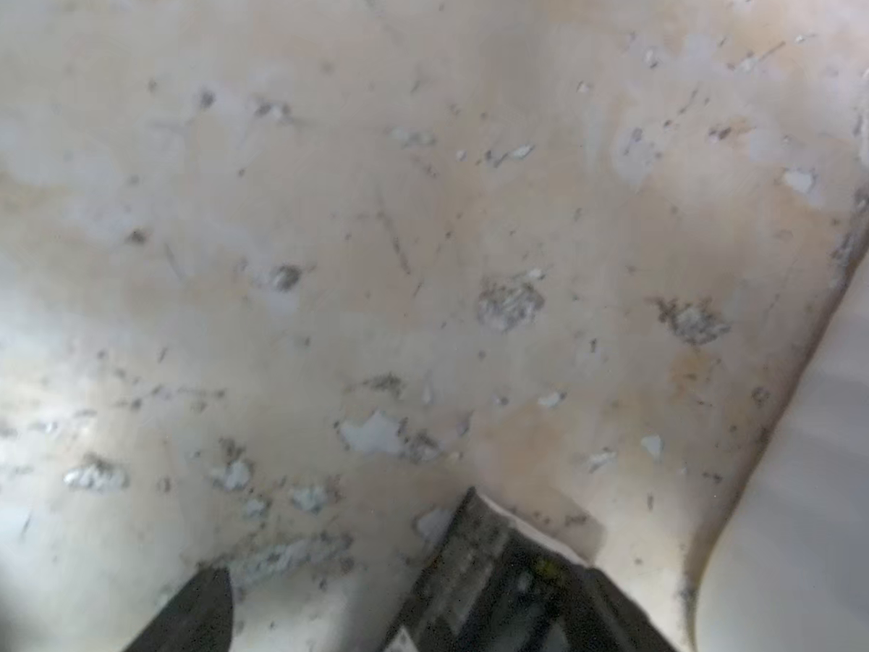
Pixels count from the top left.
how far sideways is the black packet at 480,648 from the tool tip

0.7 inches right

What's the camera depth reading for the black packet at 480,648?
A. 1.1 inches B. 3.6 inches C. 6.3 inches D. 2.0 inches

B

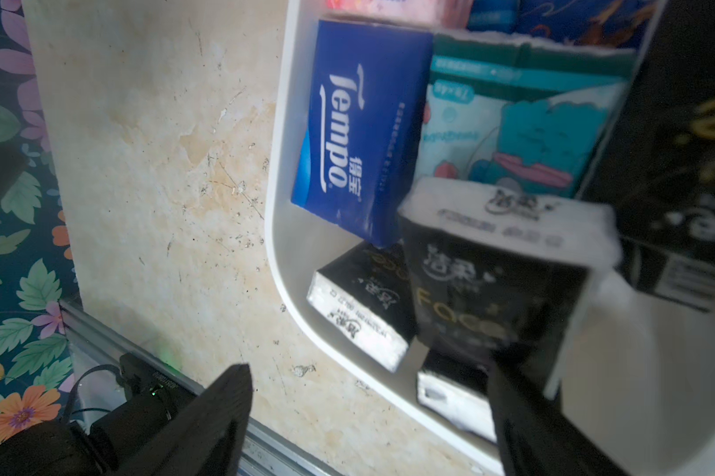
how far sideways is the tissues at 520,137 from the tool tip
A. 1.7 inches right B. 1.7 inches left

A

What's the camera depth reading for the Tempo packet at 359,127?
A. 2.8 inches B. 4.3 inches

B

